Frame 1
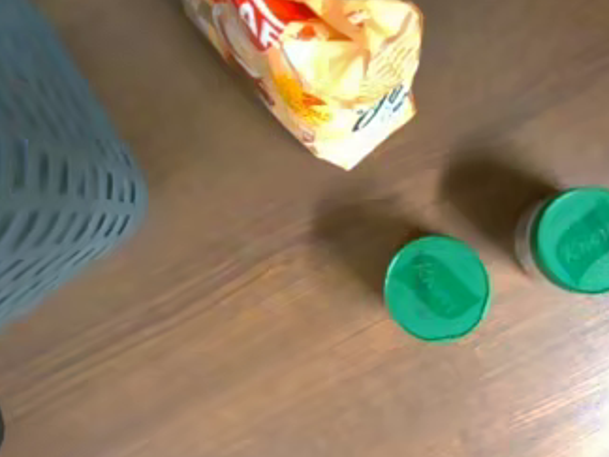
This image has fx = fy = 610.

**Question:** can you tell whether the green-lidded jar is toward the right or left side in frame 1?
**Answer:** right

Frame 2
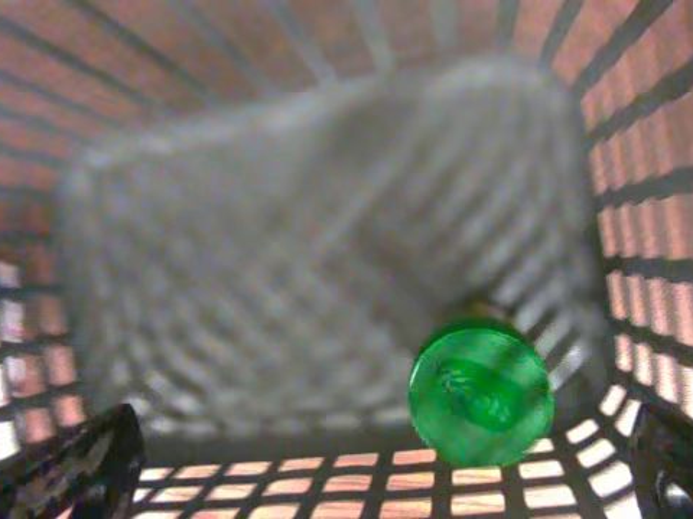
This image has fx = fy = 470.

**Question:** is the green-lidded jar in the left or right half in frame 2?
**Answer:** right

